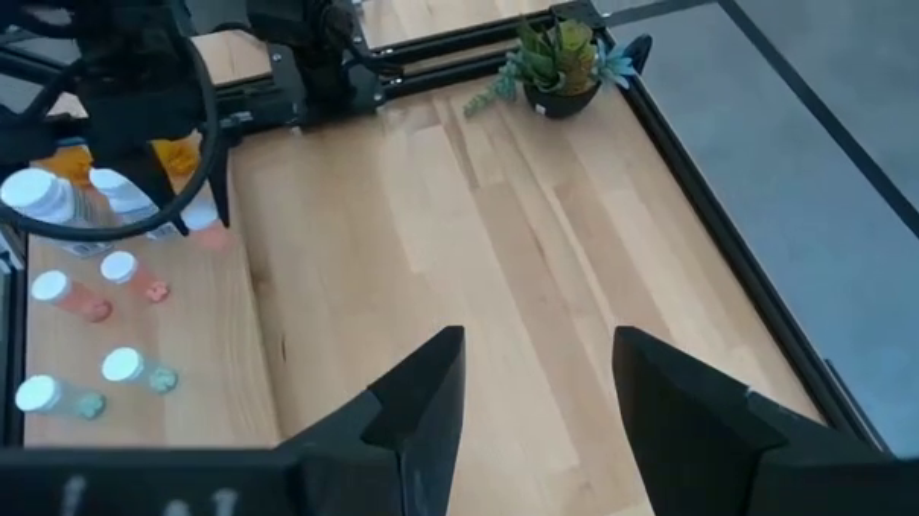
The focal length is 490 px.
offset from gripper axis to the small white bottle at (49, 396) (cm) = left 33.6, down 15.8
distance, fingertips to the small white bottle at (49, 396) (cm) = 42.5
